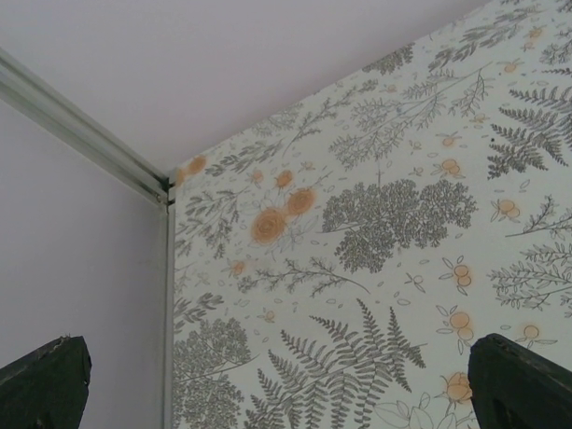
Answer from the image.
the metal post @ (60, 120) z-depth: 43.6 centimeters
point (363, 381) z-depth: 29.9 centimeters
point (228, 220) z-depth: 44.3 centimeters
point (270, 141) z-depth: 47.1 centimeters
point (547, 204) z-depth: 29.7 centimeters
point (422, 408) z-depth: 27.3 centimeters
